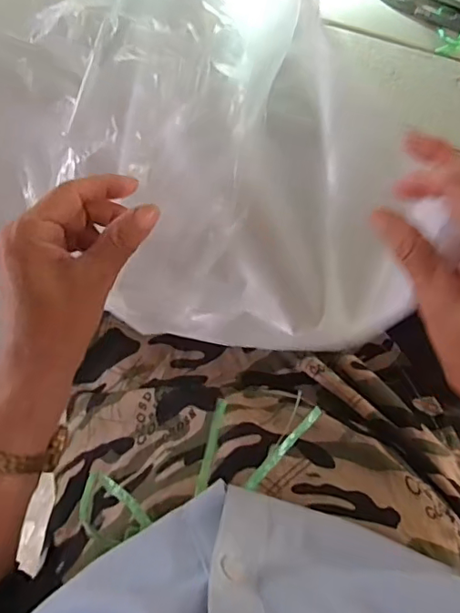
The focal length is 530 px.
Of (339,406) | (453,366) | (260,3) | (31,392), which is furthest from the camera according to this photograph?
(339,406)

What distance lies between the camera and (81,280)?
284 millimetres

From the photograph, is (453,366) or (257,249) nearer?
(453,366)

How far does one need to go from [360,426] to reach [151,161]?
0.838ft

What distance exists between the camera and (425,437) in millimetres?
422

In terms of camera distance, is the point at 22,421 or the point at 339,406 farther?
the point at 339,406

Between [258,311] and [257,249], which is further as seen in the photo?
[258,311]

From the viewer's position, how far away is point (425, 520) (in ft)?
1.172

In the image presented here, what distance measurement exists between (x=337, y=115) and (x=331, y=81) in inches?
0.79

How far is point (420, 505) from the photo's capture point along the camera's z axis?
1.187ft

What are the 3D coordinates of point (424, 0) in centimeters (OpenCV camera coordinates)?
(13.7, -21.6, 33.8)

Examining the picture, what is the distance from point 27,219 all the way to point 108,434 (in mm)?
239

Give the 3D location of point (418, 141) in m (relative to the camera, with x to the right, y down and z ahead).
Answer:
(0.102, -0.090, 0.269)

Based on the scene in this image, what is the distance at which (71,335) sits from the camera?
285 millimetres

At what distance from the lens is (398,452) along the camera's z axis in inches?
16.05

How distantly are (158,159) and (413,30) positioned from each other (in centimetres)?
19.9

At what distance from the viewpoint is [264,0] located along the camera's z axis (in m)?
0.322

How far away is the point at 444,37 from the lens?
331mm

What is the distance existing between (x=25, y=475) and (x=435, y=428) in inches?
12.28

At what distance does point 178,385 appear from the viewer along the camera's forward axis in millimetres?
444

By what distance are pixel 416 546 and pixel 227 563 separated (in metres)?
0.159

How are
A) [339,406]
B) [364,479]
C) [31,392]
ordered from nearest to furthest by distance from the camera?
[31,392]
[364,479]
[339,406]

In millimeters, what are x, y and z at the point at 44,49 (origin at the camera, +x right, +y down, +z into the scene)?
(-113, -158, 314)
